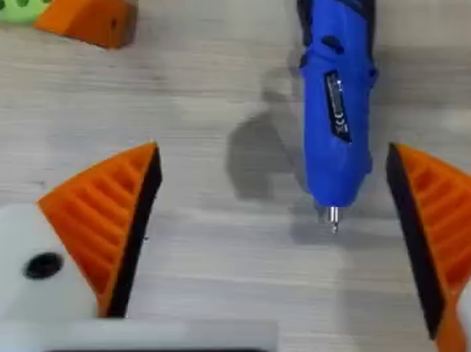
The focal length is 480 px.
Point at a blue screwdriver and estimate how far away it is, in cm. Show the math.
Pixel: (337, 7)
Edge pixels: (301, 74), (376, 73)
Span in pixels = sqrt((376 - 301)^2 + (74 - 73)^2) = 75 px
Real span: about 5.3 cm
Depth = focal length * real span / span in pixels = 480 * 5.3 / 75 = 33.9 cm
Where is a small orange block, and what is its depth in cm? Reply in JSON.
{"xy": [90, 16], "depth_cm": 31.6}
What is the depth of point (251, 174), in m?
0.381
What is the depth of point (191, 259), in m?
0.390
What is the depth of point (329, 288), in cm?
38.5
